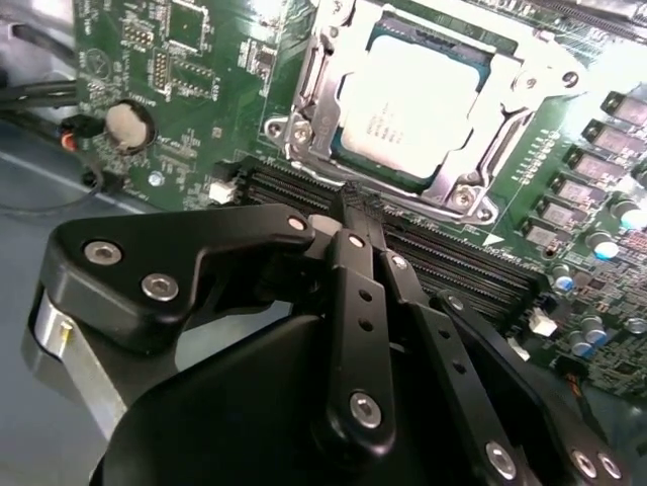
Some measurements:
7 cm — is the cpu cover at (505, 126) closer than that to the camera? no
Depth to the spot at pixel (619, 294), please. Tell me briefly. Around 16.8 cm.
Estimate the camera's range to the spot at pixel (631, 62). Tell me briefly. Roughly 12.7 cm.
How far does the camera sit from the spot at pixel (468, 223)? Tell me briefly. 16.8 cm.
I'd like the distance from the camera to the spot at pixel (541, 30). Tell me briefly. It's roughly 12.8 cm from the lens.
Between the spot at pixel (291, 63) and the cpu cover at (505, 126), how far is it? Tell me briefly. Close to 8.3 cm.
Who's farther from the camera here, the spot at pixel (374, 345) or the spot at pixel (291, 63)? Tell me briefly. The spot at pixel (291, 63) is farther.
